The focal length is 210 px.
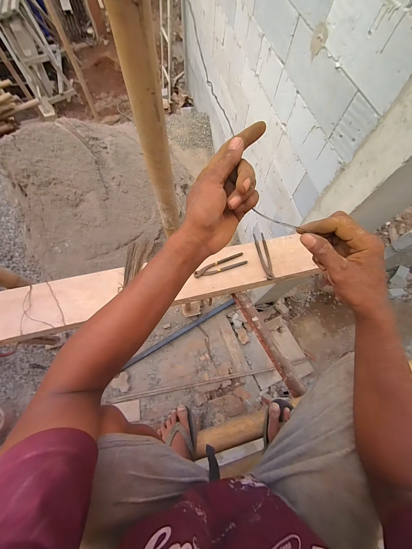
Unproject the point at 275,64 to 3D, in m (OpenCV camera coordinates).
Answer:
(0.471, -1.426, 1.422)

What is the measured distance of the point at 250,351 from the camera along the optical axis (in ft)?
8.954

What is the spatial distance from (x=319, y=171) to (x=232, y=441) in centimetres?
132.0

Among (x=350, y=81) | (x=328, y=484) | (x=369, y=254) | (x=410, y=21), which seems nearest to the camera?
(x=369, y=254)

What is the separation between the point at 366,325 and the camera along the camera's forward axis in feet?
0.950

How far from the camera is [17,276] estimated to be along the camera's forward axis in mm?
979

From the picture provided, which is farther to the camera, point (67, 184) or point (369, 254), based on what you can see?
point (67, 184)

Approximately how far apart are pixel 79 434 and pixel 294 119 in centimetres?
170.9

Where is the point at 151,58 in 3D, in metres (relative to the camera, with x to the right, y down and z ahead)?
(-0.093, -0.368, 0.357)

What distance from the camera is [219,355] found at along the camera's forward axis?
2.576m

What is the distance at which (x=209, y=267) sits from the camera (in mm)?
849

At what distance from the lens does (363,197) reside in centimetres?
85.1

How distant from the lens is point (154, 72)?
0.379 metres

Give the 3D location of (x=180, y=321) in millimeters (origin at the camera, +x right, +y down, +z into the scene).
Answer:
(-317, 593, 2625)

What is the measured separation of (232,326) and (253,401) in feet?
2.828

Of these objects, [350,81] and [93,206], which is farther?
[93,206]

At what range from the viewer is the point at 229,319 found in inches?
108.28

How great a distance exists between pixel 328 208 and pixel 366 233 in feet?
3.014

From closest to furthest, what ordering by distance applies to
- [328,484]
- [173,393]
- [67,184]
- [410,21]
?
[328,484], [410,21], [67,184], [173,393]

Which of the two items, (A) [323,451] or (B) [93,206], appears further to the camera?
(B) [93,206]

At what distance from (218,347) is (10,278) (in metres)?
2.159

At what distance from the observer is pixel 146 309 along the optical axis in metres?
0.273

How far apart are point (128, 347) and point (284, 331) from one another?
2.715 m
